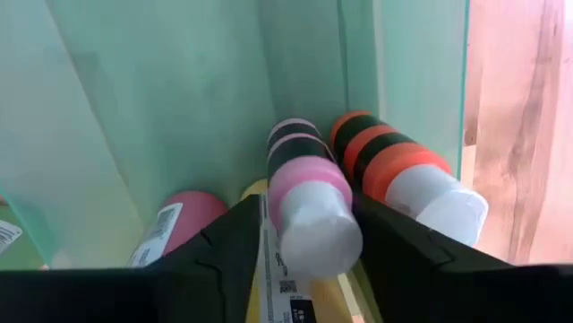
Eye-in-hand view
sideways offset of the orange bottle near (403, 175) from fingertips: 33 mm right
